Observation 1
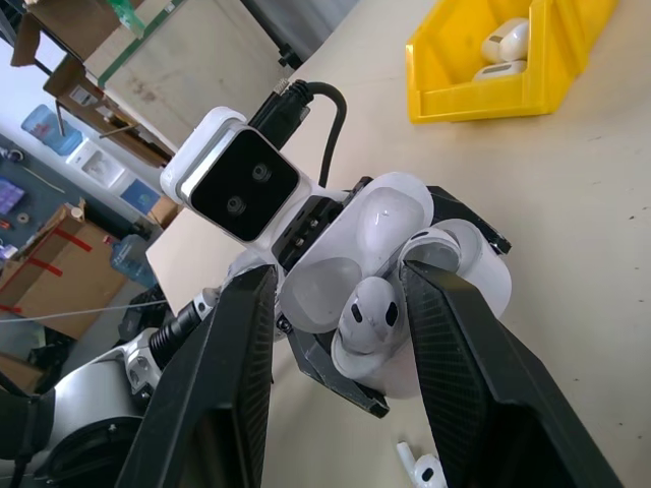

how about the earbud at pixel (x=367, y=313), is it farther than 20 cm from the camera No.
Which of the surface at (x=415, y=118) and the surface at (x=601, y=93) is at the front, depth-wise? The surface at (x=601, y=93).
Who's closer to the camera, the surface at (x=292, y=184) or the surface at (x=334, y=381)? The surface at (x=334, y=381).
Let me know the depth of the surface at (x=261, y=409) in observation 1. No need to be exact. About 7 cm.
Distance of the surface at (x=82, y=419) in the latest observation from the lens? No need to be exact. About 24 cm.
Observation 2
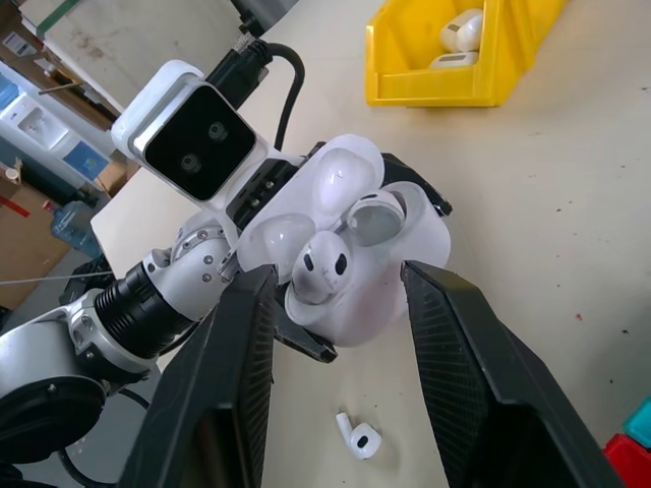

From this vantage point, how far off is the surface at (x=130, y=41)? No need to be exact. About 91 cm.
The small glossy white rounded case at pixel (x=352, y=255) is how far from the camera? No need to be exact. About 12 cm.
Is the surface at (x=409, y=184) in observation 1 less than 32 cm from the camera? Yes.
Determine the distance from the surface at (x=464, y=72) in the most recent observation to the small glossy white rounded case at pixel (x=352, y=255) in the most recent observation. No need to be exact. About 22 cm.
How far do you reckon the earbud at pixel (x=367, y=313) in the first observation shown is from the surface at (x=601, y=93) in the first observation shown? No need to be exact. About 27 cm.
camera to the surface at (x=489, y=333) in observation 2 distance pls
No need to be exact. About 7 cm.
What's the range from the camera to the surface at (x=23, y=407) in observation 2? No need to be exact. About 21 cm.
